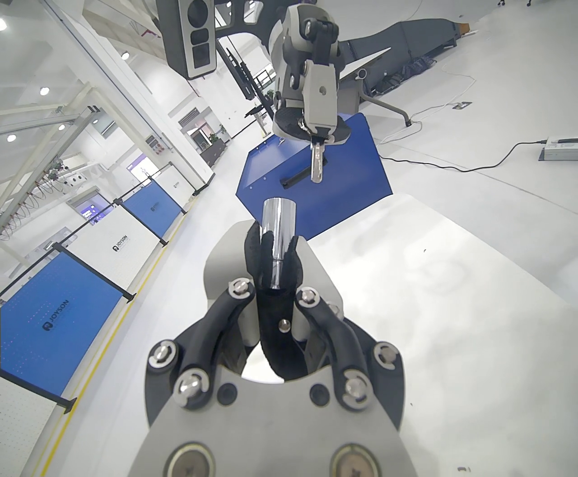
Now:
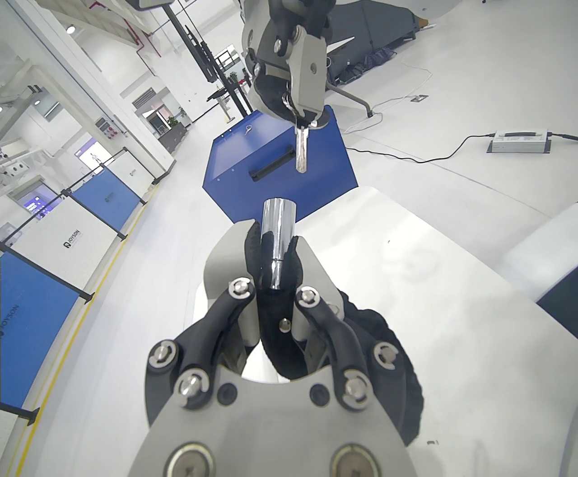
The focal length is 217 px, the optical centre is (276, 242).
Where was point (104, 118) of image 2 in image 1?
[154, 135]
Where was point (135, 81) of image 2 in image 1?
[181, 102]
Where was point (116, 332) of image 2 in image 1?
[152, 331]
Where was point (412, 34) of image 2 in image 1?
[453, 41]
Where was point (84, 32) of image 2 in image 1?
[137, 58]
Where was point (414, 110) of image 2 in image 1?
[456, 117]
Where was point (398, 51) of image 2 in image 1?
[438, 59]
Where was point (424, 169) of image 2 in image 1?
[469, 178]
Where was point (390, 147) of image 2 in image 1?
[430, 156]
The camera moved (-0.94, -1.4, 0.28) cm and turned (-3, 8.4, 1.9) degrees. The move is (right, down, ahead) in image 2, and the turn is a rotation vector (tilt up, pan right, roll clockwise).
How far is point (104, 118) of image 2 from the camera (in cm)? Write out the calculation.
Same point in image 1: (154, 135)
Lens distortion: too large to triangulate
Depth by eye ≈ 473.1 cm
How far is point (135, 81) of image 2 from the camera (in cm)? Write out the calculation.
Same point in image 1: (181, 102)
Lens distortion: too large to triangulate
Depth by eye ≈ 567.0 cm
